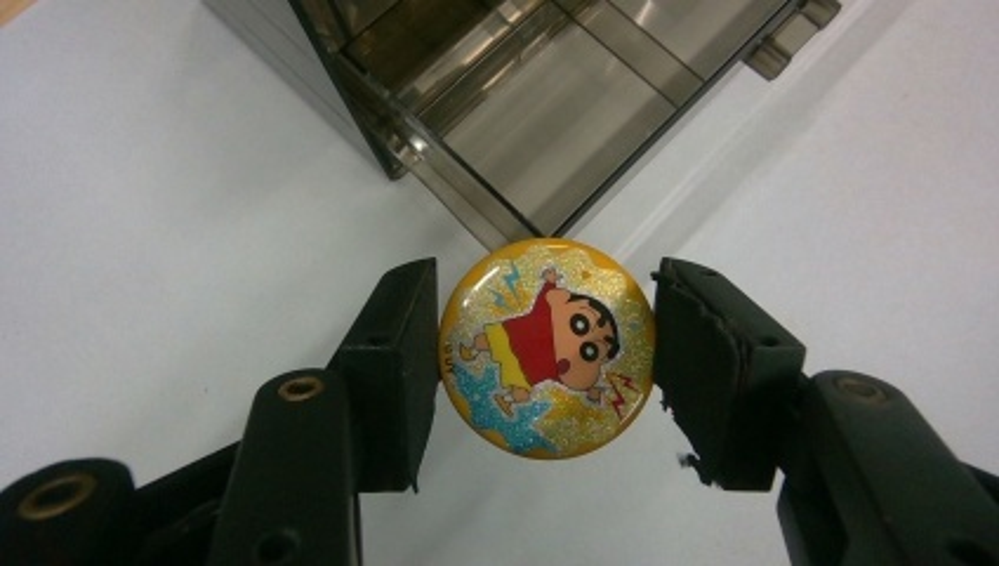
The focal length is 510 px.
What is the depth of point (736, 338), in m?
0.07
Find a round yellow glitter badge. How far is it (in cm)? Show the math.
Pixel: (545, 324)
Opposite edges: (546, 239), (546, 458)
Size in pixels = 458 - 239 = 219 px
True size ≈ 3.8 cm
Distance = focal length · true size / size in pixels = 510 · 3.8 / 219 = 8.8 cm
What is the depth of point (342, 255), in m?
0.20
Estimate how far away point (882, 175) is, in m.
0.20
